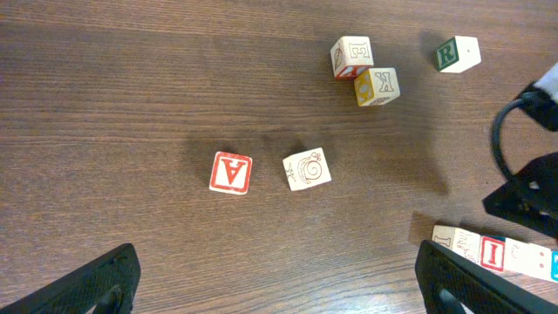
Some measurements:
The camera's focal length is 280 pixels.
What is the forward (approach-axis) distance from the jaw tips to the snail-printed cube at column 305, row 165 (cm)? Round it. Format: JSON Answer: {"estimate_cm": 15}
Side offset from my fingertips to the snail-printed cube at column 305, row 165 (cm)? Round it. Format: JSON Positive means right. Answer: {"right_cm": 2}
